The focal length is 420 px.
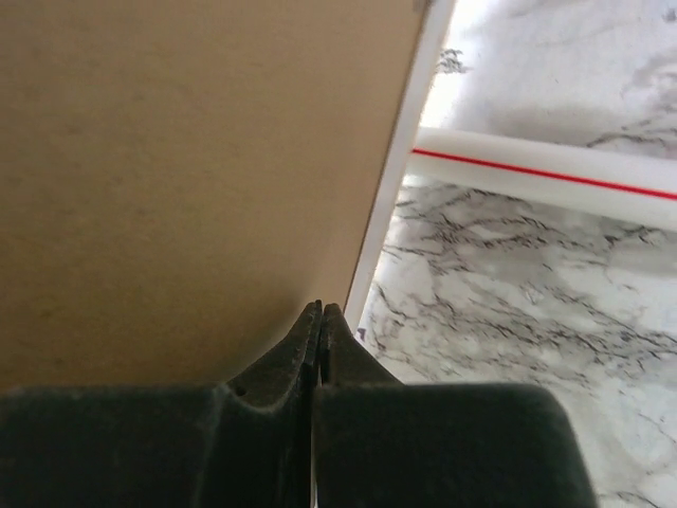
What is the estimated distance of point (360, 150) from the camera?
0.137 meters

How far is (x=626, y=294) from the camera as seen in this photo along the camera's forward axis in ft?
0.586

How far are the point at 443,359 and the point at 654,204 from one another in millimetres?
132

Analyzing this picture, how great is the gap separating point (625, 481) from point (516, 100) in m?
0.186

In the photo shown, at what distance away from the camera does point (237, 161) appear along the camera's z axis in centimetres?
8.5

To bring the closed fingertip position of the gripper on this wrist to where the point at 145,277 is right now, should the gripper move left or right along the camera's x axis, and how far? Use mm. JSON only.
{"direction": "left", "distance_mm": 30}

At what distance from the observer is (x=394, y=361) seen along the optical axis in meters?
0.266

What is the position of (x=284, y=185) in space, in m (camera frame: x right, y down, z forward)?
(-0.015, -0.018, 0.104)

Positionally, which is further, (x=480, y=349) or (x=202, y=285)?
(x=480, y=349)

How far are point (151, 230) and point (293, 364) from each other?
40 mm

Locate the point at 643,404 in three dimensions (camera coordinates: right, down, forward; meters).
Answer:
(0.134, 0.066, 0.182)

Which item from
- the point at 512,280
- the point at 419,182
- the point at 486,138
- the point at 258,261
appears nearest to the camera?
the point at 258,261

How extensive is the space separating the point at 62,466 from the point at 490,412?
33 mm

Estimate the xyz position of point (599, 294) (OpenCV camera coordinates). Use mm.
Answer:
(116, 17, 186)

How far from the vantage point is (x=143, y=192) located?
6.7 centimetres

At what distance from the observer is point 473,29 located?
0.200 metres

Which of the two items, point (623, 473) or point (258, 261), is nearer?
point (258, 261)

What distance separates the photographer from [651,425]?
18.1 centimetres

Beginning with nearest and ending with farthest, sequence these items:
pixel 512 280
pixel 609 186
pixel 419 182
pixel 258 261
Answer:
pixel 258 261 → pixel 609 186 → pixel 512 280 → pixel 419 182

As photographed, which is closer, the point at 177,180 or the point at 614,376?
the point at 177,180

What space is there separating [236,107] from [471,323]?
18.7 centimetres

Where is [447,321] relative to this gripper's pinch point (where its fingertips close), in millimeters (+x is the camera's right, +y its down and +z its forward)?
(66, 17, 88)

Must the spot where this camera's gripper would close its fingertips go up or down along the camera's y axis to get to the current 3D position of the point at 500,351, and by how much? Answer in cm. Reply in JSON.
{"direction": "down", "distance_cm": 3.1}

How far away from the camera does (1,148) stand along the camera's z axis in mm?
49

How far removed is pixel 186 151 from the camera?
2.84 inches

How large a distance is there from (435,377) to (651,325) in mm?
114

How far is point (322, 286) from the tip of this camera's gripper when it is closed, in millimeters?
10
